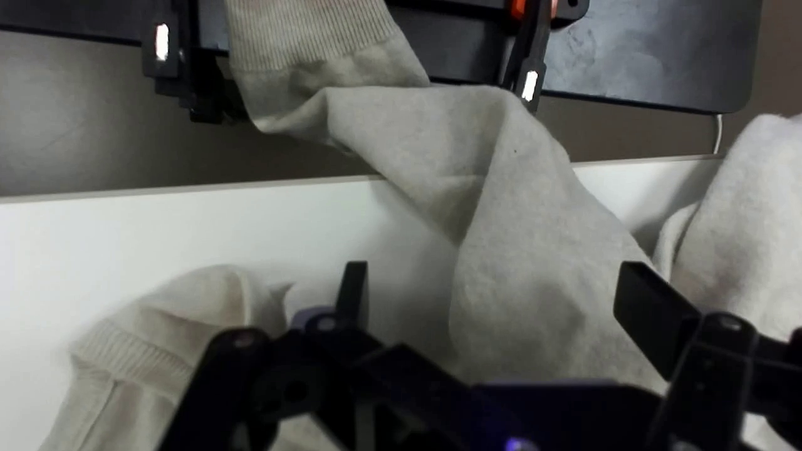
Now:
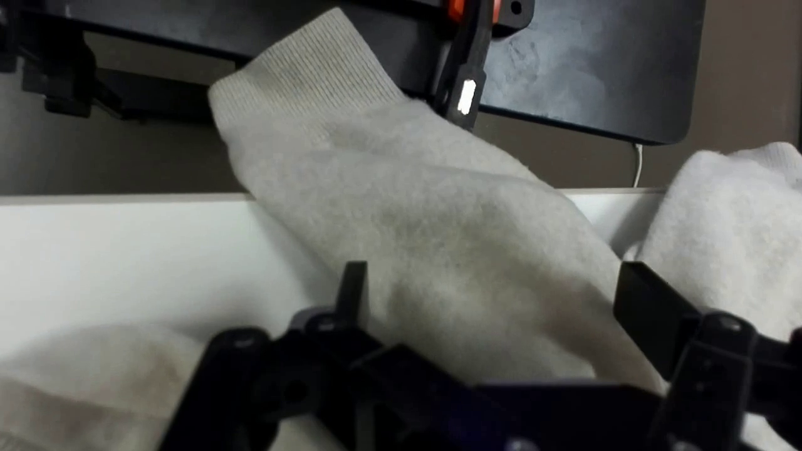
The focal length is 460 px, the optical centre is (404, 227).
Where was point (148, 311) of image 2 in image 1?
[292, 266]
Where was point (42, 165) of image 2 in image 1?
[152, 167]
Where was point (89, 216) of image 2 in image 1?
[251, 197]
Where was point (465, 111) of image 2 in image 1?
[528, 98]
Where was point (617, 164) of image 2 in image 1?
[692, 135]
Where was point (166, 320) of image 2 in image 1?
[305, 273]
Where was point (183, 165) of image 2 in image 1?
[267, 161]
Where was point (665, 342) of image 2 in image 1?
on the gripper
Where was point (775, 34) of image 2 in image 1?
out of view
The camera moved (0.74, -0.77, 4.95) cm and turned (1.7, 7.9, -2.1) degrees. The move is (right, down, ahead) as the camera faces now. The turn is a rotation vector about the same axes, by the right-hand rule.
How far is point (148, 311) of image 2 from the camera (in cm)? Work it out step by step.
In image 1: (292, 266)
Lens distortion: small
With the camera's turn undone = (292, 266) rotated by (-1.7, -7.9, 2.1) degrees = (220, 276)
Shift in x = 220 - 148 = 72 px
Pixels from centre = 220 - 404 = -184 px
Depth = (focal length * move right - pixels from centre * move ahead) / shift = (460 * 0.74 - (-184) * 4.95) / 72 = (340.4 - (-910.8)) / 72 = 1251.2 / 72 = 17.4 cm
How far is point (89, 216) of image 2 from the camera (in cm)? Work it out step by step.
In image 1: (251, 197)
Lens distortion: small
With the camera's turn undone = (251, 197) rotated by (-1.7, -7.9, 2.1) degrees = (178, 202)
Shift in x = 178 - 89 = 89 px
Pixels from centre = 178 - 404 = -226 px
Depth = (focal length * move right - pixels from centre * move ahead) / shift = (460 * 0.74 - (-226) * 4.95) / 89 = (340.4 - (-1118.7)) / 89 = 1459.1 / 89 = 16.4 cm
